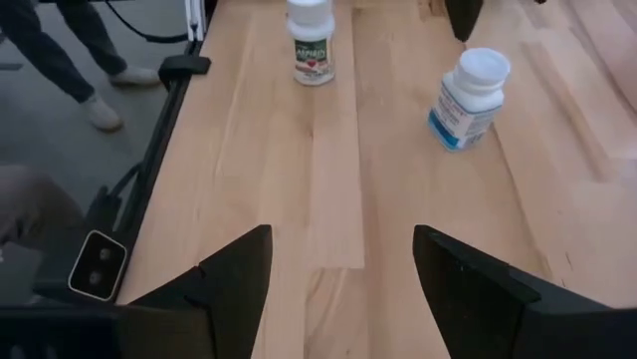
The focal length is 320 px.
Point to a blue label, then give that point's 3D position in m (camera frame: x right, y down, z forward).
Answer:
[466, 100], at (0.123, -0.067, 0.263)

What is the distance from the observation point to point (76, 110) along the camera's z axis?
1.52m

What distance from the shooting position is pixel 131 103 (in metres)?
1.52

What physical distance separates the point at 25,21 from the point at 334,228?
4.947 ft

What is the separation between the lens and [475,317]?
0.07 metres

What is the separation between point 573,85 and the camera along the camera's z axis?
0.35m

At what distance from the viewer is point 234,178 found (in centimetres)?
30.5

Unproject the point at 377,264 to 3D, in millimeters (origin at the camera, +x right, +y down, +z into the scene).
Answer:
(48, 65, 255)

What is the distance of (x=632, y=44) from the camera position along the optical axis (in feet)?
1.25

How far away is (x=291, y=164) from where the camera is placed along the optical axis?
0.31m

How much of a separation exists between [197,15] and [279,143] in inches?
9.34

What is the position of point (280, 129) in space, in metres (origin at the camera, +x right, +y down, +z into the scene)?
(-0.038, -0.055, 0.335)

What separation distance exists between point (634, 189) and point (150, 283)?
1.368 ft

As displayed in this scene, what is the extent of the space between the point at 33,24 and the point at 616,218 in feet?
5.56

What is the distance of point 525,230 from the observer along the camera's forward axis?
0.868 feet

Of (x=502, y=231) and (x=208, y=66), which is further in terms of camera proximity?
(x=208, y=66)

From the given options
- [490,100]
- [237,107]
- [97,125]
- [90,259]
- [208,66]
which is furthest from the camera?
[97,125]

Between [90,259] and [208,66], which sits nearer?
[90,259]
